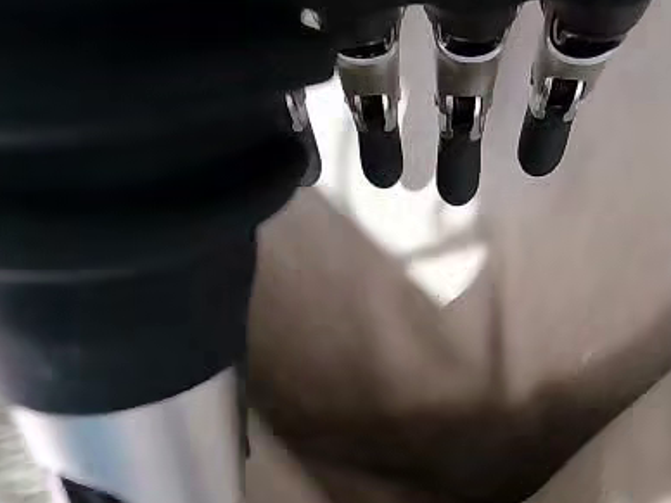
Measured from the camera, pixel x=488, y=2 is 75 mm away.
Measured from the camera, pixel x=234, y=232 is 72 mm away.
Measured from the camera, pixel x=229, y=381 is 102 mm away.
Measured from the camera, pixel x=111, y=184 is 63 mm away.
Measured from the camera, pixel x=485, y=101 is 171 mm away.
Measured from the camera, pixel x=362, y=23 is 150 mm away.
